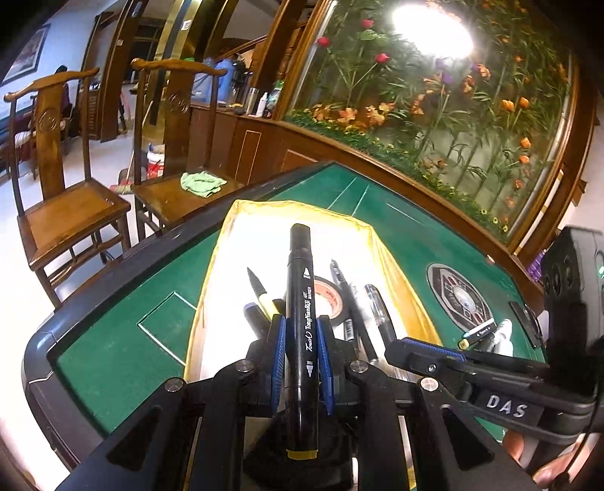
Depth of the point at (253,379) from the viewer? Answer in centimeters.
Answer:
Roughly 7.3 cm.
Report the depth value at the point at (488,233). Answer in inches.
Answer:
About 44.2 in from the camera.
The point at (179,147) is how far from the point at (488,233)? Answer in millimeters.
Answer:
My estimate is 1772 mm.
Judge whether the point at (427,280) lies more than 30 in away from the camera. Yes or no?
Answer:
No.
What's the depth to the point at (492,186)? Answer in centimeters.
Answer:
104.8 cm.
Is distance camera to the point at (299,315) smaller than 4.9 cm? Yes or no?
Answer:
No.
